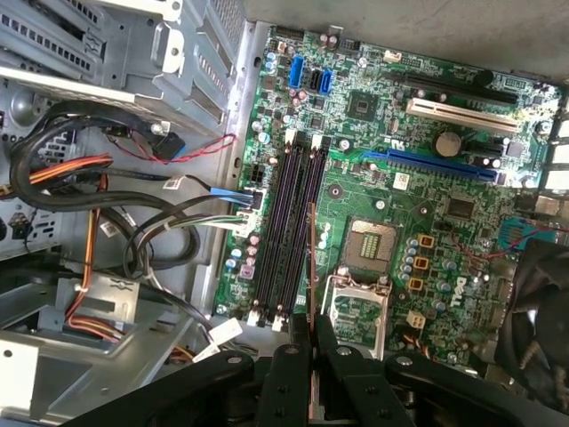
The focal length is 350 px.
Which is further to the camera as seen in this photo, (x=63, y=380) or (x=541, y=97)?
(x=541, y=97)

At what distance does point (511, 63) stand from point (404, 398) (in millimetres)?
275

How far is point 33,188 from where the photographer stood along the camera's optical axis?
0.199 m

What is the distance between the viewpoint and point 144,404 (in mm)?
83

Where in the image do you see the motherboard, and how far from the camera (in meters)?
(373,178), 0.288 meters

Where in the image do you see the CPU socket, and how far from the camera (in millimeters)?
(373,245), 293 millimeters

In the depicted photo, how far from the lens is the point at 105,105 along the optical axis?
202 millimetres

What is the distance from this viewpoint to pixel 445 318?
0.300 metres

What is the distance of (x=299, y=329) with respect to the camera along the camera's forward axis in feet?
0.465

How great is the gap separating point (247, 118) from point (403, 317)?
0.704 ft

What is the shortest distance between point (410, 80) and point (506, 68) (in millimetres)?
78

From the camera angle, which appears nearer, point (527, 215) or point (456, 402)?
point (456, 402)

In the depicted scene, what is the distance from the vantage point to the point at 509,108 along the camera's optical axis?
281 millimetres

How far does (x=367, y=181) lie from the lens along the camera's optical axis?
28.9cm

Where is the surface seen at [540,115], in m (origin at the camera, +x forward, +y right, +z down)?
(0.283, 0.208, -0.083)

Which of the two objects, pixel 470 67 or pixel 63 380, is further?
pixel 470 67

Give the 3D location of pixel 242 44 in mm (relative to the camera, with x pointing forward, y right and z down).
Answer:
(289, -35, -143)

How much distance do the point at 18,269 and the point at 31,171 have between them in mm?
73

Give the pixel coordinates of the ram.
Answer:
(310, 258)

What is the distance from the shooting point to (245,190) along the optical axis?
0.282 m
